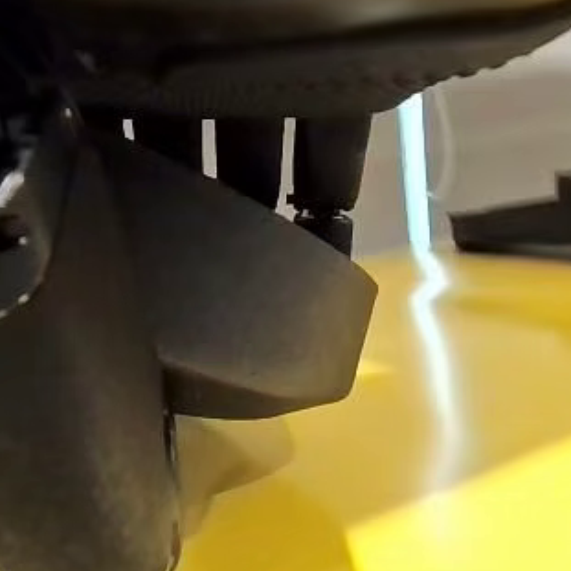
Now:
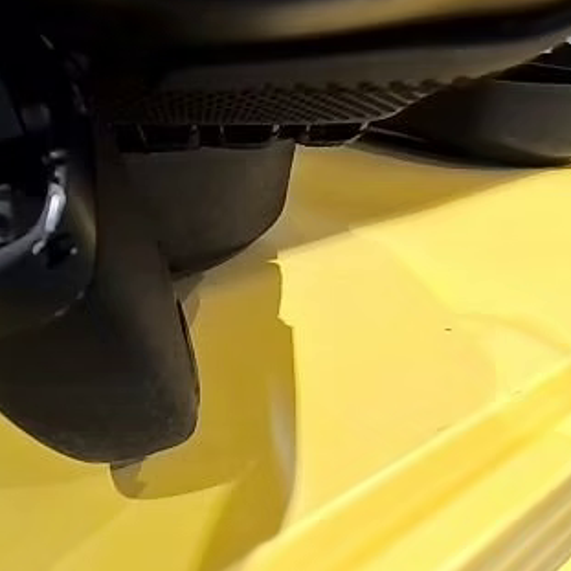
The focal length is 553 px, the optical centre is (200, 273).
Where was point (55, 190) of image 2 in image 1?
moved
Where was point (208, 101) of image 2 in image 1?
on the gripper
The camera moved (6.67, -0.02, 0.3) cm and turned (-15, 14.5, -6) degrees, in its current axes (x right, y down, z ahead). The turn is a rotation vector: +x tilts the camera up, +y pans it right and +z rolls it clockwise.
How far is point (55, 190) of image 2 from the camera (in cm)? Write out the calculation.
Same point in image 1: it moved, so can't triangulate
Depth by eye ≈ 5.6 cm
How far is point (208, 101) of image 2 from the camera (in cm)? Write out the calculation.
Same point in image 1: it moves with the camera, so can't triangulate
Depth by eye ≈ 6.4 cm
